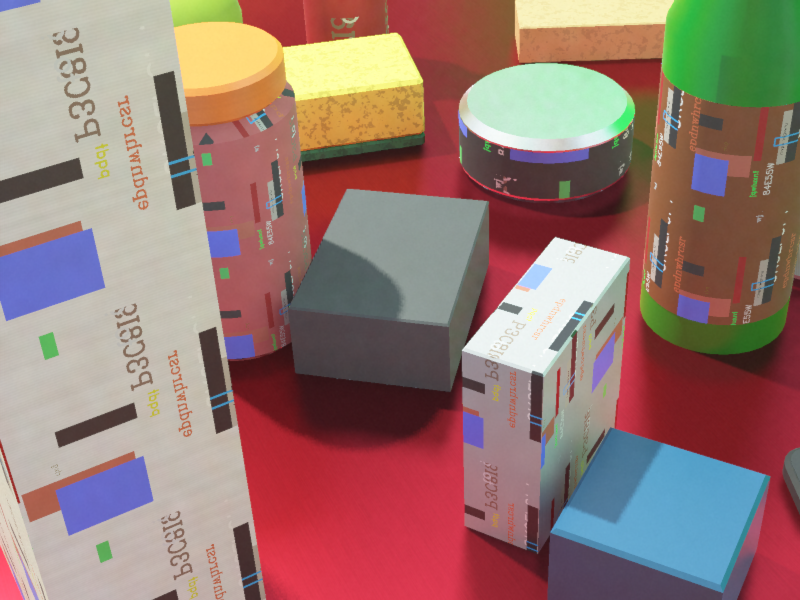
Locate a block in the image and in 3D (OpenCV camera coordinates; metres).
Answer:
[656, 525], at (0.078, 0.069, 0.385)

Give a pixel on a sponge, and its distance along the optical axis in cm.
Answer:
(355, 96), 62.3 cm

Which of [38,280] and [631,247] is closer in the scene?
[38,280]

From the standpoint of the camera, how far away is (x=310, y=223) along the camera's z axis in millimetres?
595

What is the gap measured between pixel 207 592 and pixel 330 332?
0.19m

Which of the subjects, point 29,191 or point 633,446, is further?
point 633,446

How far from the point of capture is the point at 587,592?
394mm

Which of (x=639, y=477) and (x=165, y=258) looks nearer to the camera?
(x=165, y=258)

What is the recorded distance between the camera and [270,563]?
1.404ft

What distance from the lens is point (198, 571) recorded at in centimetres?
30.6

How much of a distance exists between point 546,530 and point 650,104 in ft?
1.04

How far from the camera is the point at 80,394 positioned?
26.1cm

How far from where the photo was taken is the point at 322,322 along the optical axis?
0.49 m

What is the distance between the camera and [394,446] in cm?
47.1

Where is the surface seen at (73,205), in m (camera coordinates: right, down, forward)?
(-0.062, -0.018, 0.237)

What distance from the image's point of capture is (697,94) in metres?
0.45

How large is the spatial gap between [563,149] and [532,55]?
0.15 meters

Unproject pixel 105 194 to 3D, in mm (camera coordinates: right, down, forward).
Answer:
(-56, -20, 240)

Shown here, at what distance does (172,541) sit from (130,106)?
112 mm
